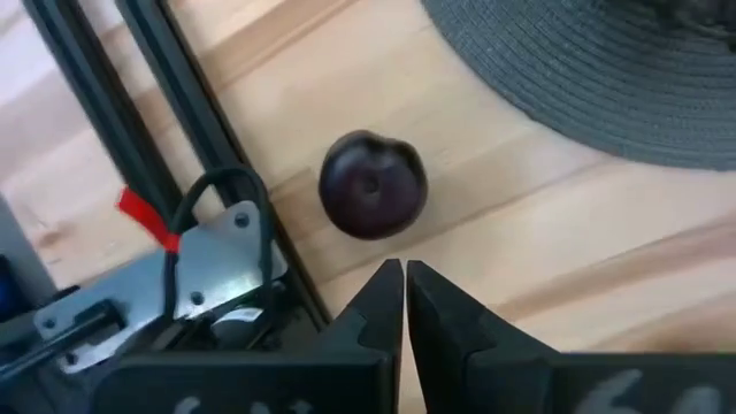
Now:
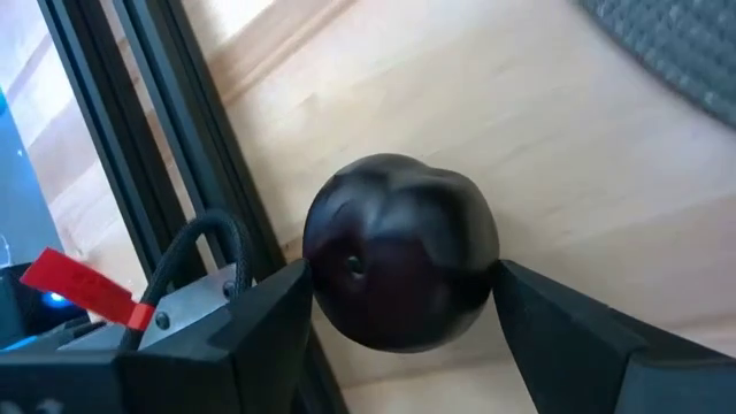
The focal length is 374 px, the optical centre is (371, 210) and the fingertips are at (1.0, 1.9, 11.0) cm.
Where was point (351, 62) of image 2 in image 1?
[315, 67]
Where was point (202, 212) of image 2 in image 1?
[212, 165]
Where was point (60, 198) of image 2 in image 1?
[20, 176]
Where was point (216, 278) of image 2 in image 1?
[229, 213]
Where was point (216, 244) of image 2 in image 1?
[225, 189]
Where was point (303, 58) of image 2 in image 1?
[279, 61]
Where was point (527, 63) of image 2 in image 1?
[421, 72]
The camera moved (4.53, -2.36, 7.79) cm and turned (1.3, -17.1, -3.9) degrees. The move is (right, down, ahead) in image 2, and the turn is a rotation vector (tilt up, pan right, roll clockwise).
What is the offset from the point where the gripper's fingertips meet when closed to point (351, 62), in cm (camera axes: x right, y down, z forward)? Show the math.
In image 1: (315, 67)
Lens distortion: small
Corrected for the turn = (315, 67) rotated by (-1.3, 17.1, 3.9) degrees = (437, 77)
Disparity in x = 437 - 351 = 86 px
Pixels from centre = 437 - 371 = 66 px
Depth = (focal length × move right - pixels from centre × move ahead) / disparity = (374 × 4.53 - 66 × 7.79) / 86 = (1694.22 - 514.14) / 86 = 1180.08 / 86 = 13.7 cm
Right of the camera = (x - centre x) × depth / focal length = (351 - 371) × 13.7 / 374 = -0.7 cm
Down from the camera = (y - centre y) × depth / focal length = (62 - 210) × 13.7 / 374 = -5.4 cm
Offset = (right, down, depth) - fingertips = (-0.7, -5.4, 13.7) - (1.0, 1.9, 11.0) = (-1.7, -7.3, 2.7) cm
Is that point where the fingertips would close? no
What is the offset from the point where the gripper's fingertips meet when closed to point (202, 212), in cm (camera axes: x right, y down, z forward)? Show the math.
In image 1: (212, 165)
Lens distortion: small
Corrected for the turn = (212, 165) rotated by (-1.3, 17.1, 3.9) degrees = (335, 170)
Disparity in x = 335 - 202 = 133 px
Pixels from centre = 335 - 371 = -36 px
Depth = (focal length × move right - pixels from centre × move ahead) / disparity = (374 × 4.53 - (-36) × 7.79) / 133 = (1694.22 - (-280.44)) / 133 = 1974.66 / 133 = 14.8 cm
Right of the camera = (x - centre x) × depth / focal length = (202 - 371) × 14.8 / 374 = -6.7 cm
Down from the camera = (y - centre y) × depth / focal length = (212 - 210) × 14.8 / 374 = 0.1 cm
Offset = (right, down, depth) - fingertips = (-6.7, 0.1, 14.8) - (1.0, 1.9, 11.0) = (-7.7, -1.8, 3.8) cm
Is that point where the fingertips would close? no
